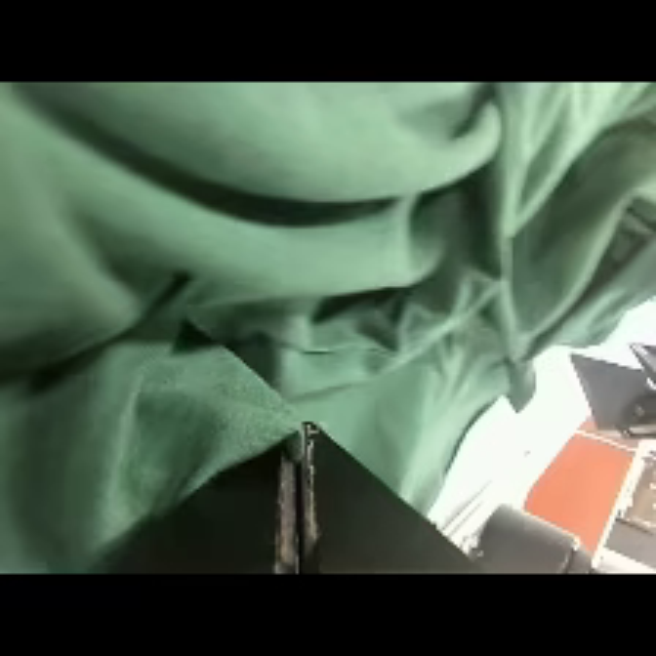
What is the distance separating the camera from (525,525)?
58.4 centimetres

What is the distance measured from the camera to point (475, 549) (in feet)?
1.924
